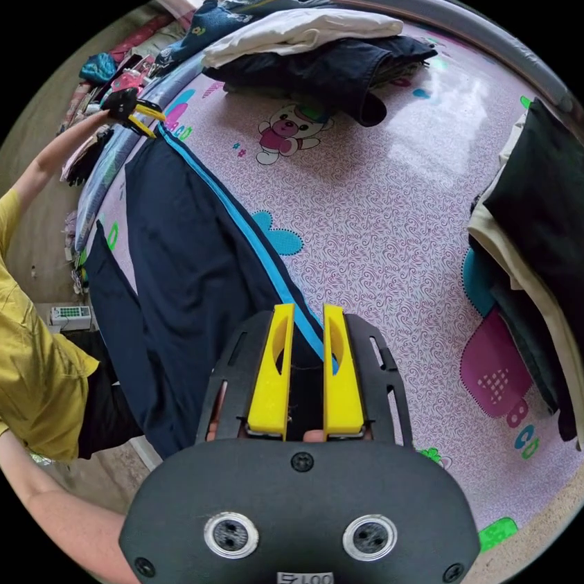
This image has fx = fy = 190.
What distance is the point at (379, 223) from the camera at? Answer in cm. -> Around 19.4cm.
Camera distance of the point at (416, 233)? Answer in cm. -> Around 17.9cm.
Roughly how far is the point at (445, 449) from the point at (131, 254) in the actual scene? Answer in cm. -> Around 64.5cm.
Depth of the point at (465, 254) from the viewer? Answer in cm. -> Around 15.7cm.
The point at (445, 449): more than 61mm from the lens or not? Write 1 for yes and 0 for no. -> 1
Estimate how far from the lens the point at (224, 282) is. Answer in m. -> Around 0.252m.
